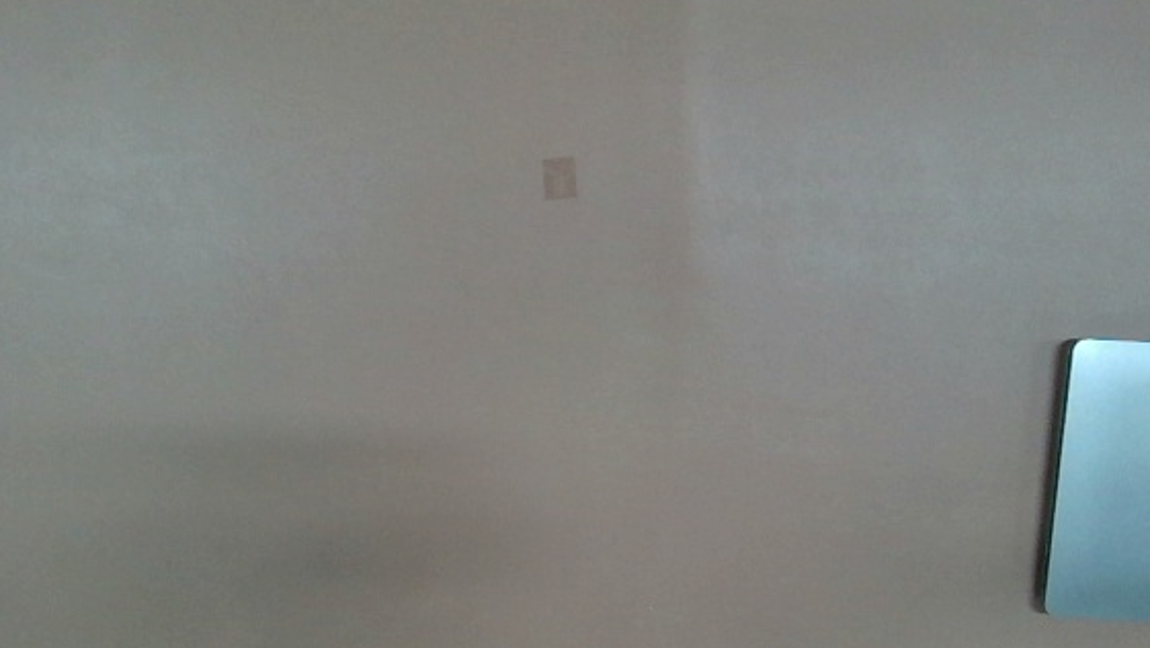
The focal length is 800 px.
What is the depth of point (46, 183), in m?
0.588
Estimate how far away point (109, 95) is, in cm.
58.0
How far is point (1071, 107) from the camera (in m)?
0.563
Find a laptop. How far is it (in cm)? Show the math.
Location: (1146, 480)
Opposite edges: (1135, 619), (1148, 343)
Span in pixels = sqrt((1148 - 1135)**2 + (619 - 343)**2) = 276 px
Real span ~ 20.9 cm
Depth = focal length * real span / span in pixels = 800 * 20.9 / 276 = 60.6 cm
